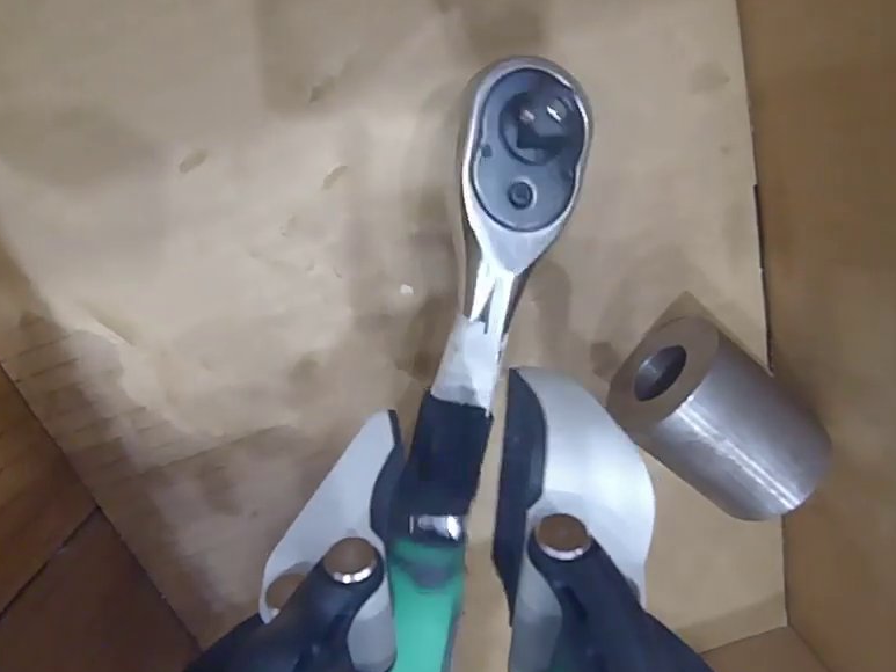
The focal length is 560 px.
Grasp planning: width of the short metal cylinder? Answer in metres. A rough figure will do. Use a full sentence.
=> A grasp on the short metal cylinder requires a jaw opening of about 0.04 meters.
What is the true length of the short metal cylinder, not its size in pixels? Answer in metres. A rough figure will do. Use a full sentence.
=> At full length, the short metal cylinder measures close to 0.06 meters.
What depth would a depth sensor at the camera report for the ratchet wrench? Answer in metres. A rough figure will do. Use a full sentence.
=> The distance from the camera to the ratchet wrench is 0.12 meters.
